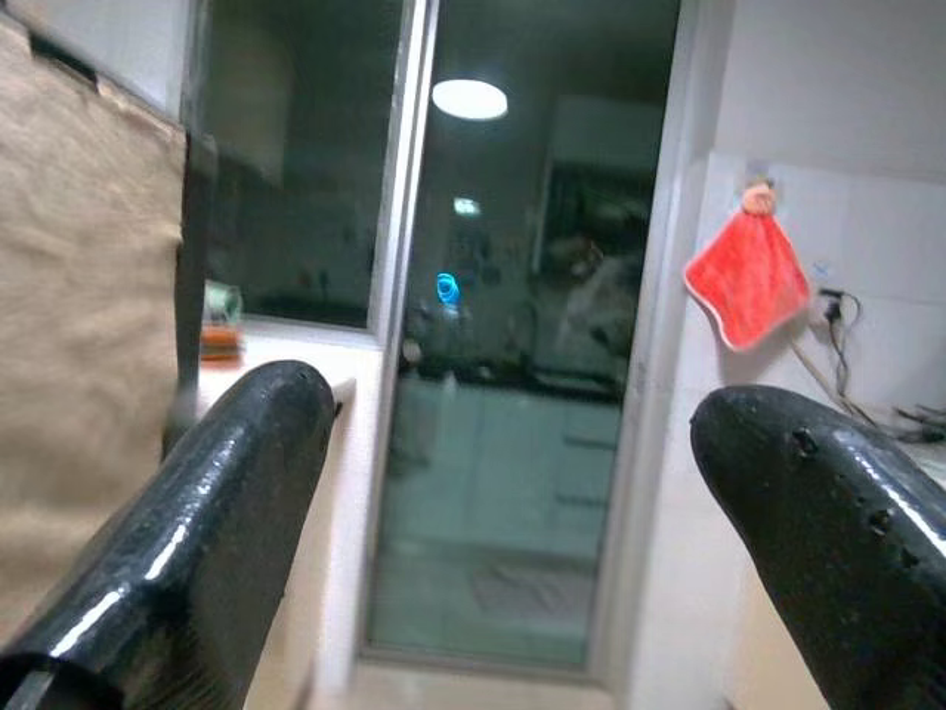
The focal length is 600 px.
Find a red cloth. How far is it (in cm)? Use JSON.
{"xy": [747, 277], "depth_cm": 108.5}
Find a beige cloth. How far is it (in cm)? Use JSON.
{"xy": [90, 170], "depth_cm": 46.3}
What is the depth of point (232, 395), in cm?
8.6
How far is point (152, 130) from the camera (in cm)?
53.3
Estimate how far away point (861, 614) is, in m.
0.067
